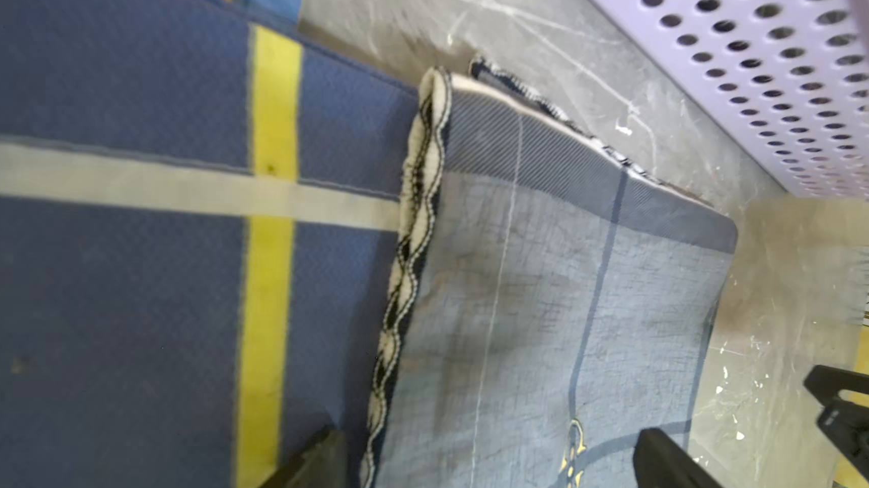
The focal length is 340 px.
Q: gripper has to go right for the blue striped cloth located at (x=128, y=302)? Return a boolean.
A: false
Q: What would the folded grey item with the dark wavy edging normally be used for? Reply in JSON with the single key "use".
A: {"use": "wiping or drying things"}
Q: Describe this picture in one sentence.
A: A close-up view shows a folded grey cloth with a black and cream edge beside a dark blue fabric with yellow and cream stripes, with part of a light purple plastic item full of holes at the top right.
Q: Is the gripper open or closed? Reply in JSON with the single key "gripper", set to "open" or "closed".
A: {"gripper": "open"}
